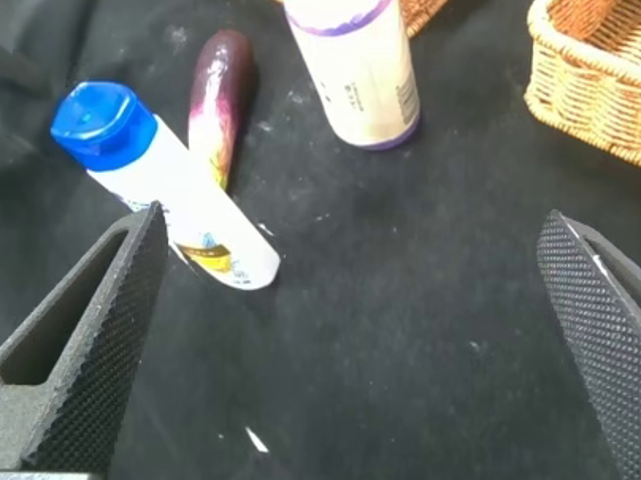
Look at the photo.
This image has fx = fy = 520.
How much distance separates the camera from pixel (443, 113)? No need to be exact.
36 cm.

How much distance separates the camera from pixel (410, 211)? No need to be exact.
34 cm.

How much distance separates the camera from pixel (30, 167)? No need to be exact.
48 cm.

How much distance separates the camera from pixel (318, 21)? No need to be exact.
28 cm.

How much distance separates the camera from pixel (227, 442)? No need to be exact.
30 cm.

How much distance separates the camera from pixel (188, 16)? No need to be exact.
52 cm.

